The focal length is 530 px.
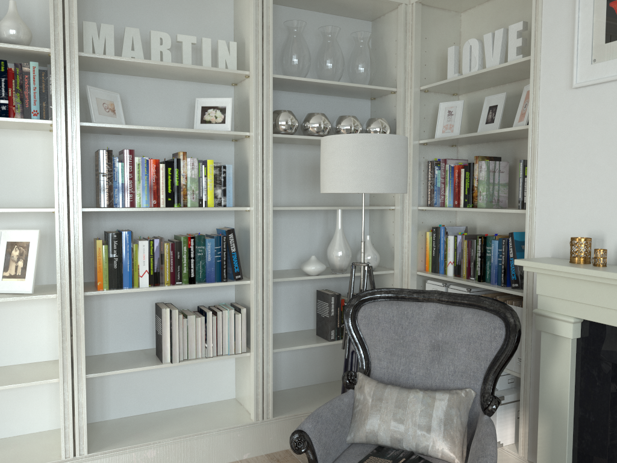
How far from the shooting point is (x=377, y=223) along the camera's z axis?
11.8 feet

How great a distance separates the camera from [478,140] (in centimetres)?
314

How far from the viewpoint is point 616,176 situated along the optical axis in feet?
7.00

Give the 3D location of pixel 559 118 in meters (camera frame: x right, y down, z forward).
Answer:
(1.11, -0.50, 2.36)

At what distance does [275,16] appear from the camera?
3.29 metres

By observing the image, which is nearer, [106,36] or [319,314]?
[106,36]

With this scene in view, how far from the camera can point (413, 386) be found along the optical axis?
233cm

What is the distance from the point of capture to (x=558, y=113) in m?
2.37

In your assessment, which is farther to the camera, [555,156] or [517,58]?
[517,58]

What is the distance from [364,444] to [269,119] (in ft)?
5.61

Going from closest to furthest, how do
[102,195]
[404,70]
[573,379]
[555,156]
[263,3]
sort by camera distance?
[573,379] → [555,156] → [102,195] → [263,3] → [404,70]

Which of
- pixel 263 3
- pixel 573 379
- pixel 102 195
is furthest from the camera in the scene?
pixel 263 3

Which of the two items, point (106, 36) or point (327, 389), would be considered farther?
point (327, 389)

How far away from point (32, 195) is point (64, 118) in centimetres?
54

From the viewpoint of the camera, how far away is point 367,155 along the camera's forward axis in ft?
7.94

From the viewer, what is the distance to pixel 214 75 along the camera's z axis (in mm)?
2927

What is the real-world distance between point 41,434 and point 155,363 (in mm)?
703

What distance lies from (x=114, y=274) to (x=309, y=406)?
4.55 feet

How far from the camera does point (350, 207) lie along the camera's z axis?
323cm

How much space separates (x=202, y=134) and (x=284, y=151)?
0.64 metres

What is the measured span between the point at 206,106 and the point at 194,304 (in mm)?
1150

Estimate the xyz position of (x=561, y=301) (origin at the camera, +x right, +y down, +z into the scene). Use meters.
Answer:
(1.04, 0.29, 2.19)

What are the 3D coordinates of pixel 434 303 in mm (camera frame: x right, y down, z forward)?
(570, 326, 2423)
